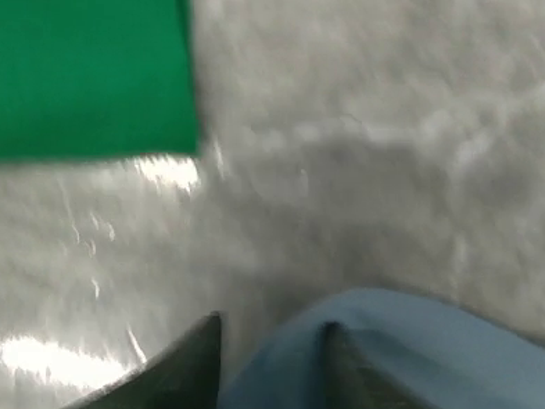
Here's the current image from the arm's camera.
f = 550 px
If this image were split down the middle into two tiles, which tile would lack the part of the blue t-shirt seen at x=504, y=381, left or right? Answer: left
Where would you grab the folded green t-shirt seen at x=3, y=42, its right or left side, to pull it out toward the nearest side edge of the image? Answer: left
